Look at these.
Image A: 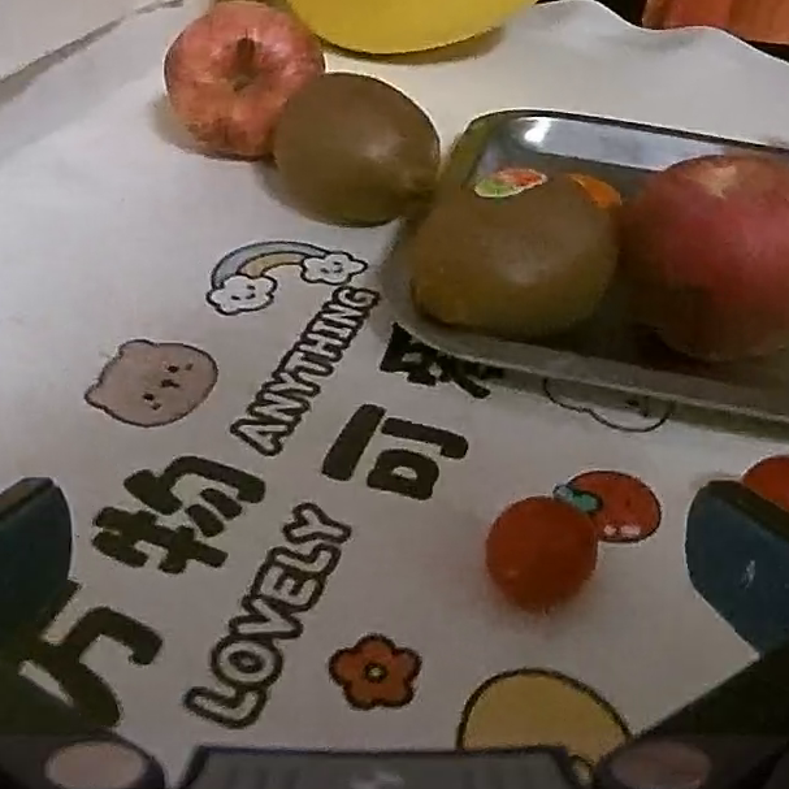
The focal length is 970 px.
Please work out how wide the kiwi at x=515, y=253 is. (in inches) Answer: About 1.6 inches.
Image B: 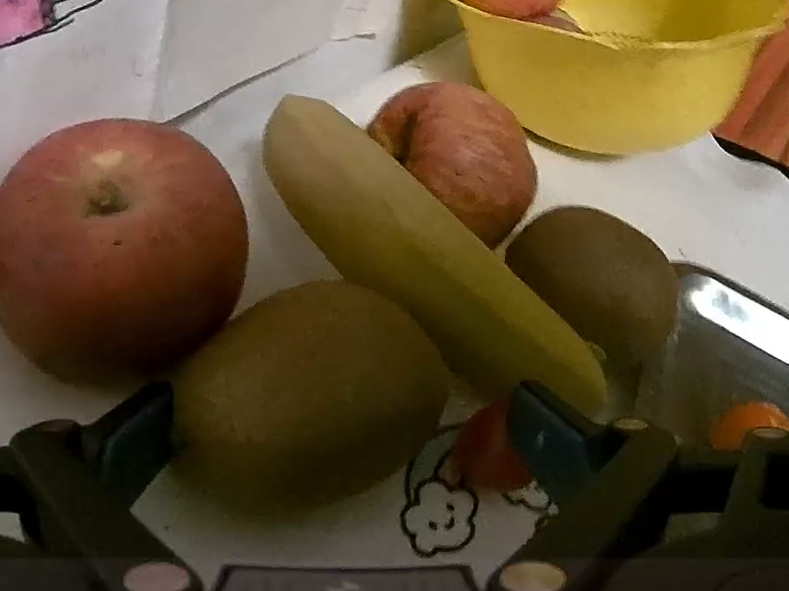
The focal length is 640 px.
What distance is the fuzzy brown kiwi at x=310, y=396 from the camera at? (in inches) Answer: About 5.2 inches from the camera.
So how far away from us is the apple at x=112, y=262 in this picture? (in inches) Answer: Close to 5.2 inches.
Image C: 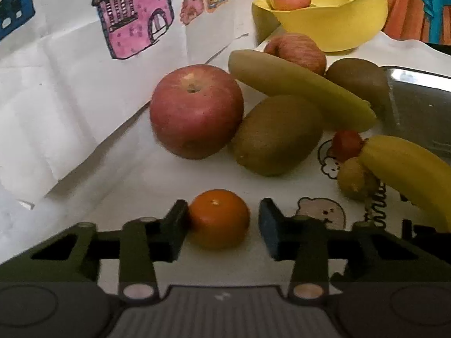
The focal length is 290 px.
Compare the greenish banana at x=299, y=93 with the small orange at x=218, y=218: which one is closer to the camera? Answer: That's the small orange.
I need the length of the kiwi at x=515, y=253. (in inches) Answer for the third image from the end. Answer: It comes to about 2.5 inches.
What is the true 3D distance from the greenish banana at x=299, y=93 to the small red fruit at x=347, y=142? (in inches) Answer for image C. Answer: Close to 2.0 inches.
